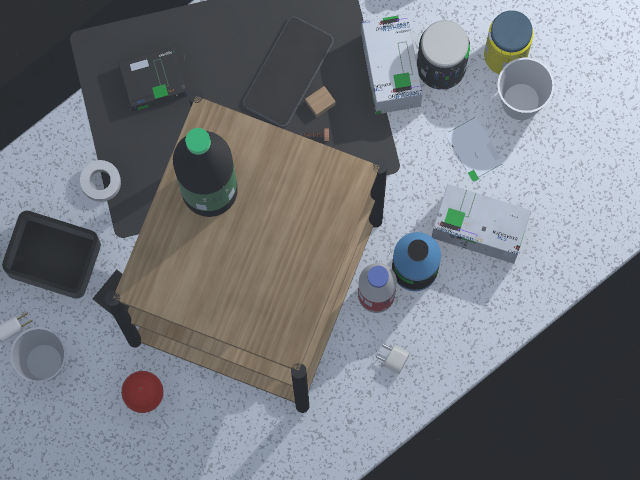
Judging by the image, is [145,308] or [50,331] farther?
[50,331]

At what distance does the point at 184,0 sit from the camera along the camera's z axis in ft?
15.951

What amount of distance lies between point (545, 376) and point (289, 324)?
1361mm

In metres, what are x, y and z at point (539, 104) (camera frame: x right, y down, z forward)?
(0.329, -0.203, 3.887)

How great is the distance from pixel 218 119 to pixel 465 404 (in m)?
1.362

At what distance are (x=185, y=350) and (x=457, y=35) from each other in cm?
61.2

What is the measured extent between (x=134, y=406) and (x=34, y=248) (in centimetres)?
29.1

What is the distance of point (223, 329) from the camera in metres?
3.450

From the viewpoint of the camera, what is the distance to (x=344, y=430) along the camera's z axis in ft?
12.517

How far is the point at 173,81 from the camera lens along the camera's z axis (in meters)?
3.883

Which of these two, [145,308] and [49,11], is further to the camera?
[49,11]

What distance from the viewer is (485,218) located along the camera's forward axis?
12.448 ft

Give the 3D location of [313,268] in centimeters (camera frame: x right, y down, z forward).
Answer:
(-0.9, 3.8, 346.5)

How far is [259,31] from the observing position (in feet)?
12.883

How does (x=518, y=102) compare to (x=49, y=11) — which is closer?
(x=518, y=102)

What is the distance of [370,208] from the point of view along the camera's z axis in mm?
3670

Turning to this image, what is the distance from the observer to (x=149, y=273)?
3465mm
